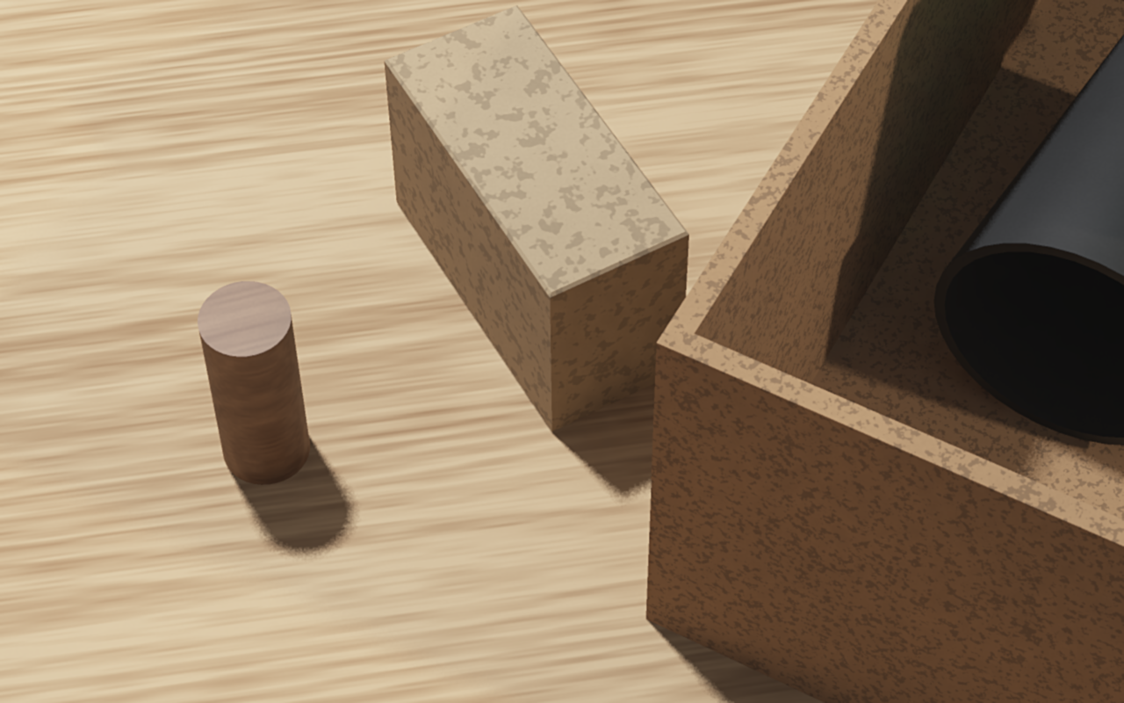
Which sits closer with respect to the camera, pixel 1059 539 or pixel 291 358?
pixel 1059 539

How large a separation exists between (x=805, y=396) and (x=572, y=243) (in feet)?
0.383

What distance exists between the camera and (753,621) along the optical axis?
2.171 ft

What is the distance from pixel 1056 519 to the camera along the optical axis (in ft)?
1.855

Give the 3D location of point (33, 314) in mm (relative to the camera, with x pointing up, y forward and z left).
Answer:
(10, 746, 146)

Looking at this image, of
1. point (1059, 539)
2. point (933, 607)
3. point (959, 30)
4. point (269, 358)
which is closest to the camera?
point (1059, 539)

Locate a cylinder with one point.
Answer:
(255, 381)

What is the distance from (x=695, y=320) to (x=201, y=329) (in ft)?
0.461

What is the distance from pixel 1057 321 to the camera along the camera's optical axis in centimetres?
73.0

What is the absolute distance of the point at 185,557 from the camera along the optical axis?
2.297 feet

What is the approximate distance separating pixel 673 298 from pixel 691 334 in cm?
11.1

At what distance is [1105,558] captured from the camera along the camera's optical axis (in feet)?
1.860

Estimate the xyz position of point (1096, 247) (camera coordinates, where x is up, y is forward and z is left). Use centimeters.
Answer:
(2.5, 66.2, -13.1)

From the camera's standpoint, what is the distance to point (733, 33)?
805 mm

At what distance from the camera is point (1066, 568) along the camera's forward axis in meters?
0.577

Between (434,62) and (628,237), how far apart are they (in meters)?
0.078

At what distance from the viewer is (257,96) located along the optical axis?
0.792m

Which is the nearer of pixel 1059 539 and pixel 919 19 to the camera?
pixel 1059 539
